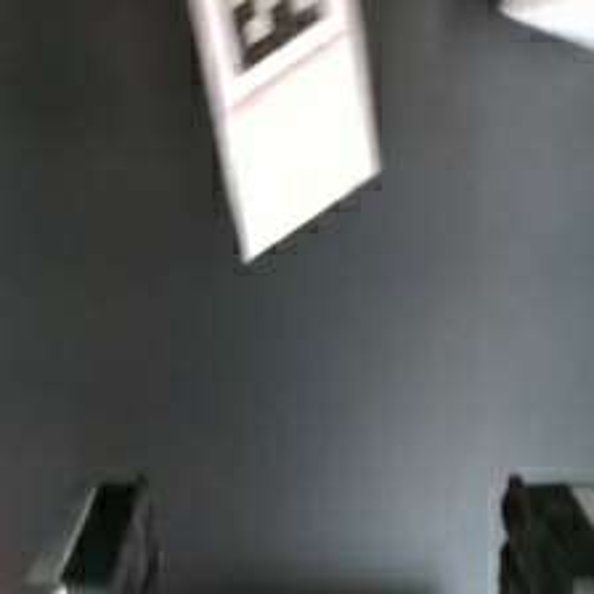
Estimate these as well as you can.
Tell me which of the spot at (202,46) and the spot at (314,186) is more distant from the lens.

the spot at (202,46)

